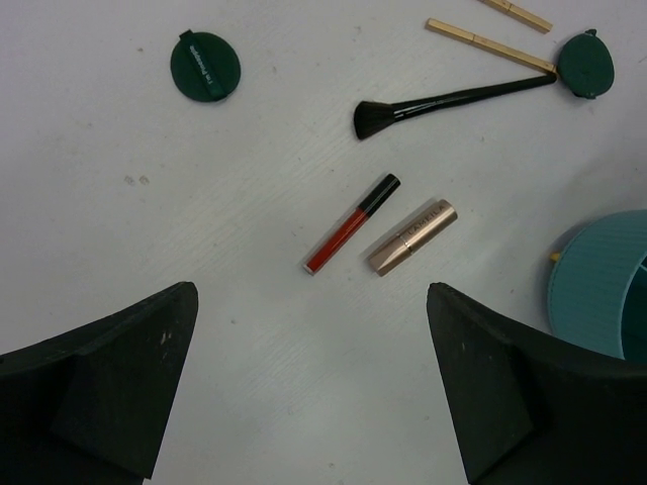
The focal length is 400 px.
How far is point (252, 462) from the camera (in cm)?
33.7
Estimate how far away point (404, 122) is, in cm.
32.3
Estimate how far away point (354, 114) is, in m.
0.318
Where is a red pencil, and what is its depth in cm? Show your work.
Position in the image: (354, 223)
Opposite edges: (308, 270), (395, 177)
Span in pixels = sqrt((395 - 308)^2 + (270 - 177)^2) = 127 px
Actual span: about 10.2 cm
Depth = focal length * actual span / span in pixels = 400 * 10.2 / 127 = 32.1 cm
